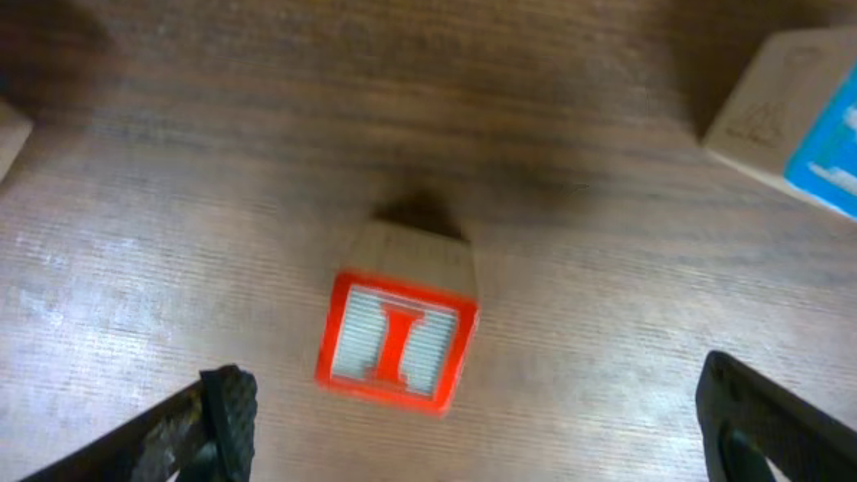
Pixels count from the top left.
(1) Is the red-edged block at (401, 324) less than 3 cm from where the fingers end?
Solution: yes
